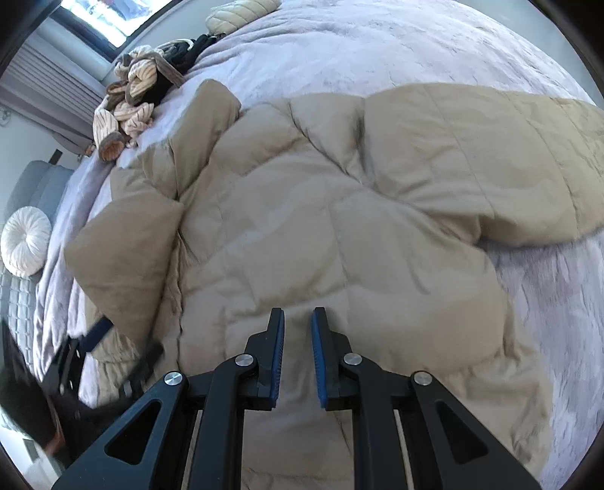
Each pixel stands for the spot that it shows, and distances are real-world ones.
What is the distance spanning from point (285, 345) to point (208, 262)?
4.39 inches

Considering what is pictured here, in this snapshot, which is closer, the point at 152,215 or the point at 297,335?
the point at 297,335

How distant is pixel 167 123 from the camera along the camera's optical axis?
0.411 m

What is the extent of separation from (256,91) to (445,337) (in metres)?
0.359

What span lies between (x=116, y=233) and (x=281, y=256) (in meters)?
0.166

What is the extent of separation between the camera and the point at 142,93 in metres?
0.436

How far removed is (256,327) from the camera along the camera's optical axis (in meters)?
0.150

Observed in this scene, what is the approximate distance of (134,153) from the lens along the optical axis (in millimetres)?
454

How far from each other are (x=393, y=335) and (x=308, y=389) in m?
0.059

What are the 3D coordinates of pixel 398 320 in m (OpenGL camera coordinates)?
(0.052, -0.032, -0.108)

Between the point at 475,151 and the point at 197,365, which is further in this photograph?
the point at 197,365

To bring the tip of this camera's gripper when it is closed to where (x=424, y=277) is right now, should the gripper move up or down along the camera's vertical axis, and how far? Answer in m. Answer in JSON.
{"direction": "up", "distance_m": 0.026}

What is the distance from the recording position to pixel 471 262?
0.100 m

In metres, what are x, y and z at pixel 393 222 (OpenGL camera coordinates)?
(0.055, 0.020, -0.123)

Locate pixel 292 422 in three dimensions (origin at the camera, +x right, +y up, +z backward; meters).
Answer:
(-0.002, -0.100, -0.115)

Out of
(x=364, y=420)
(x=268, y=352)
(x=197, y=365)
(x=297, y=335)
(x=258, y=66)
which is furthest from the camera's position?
(x=258, y=66)

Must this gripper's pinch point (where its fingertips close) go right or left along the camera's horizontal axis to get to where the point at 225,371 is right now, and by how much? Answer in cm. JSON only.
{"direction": "left", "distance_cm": 2.4}

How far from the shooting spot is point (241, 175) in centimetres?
20.2

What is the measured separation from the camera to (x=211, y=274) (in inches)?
7.67

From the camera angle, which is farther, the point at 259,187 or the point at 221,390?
the point at 259,187

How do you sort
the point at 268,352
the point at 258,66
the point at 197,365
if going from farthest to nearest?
the point at 258,66 > the point at 197,365 > the point at 268,352

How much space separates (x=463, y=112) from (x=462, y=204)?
0.091 metres

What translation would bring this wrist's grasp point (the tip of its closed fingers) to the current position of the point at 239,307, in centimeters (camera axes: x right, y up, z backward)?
(-4.3, 0.1, -3.6)

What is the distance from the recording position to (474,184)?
0.103 metres

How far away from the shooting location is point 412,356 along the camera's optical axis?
101 mm

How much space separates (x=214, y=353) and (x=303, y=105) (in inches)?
9.13

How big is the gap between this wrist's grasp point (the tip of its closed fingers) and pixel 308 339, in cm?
1.3
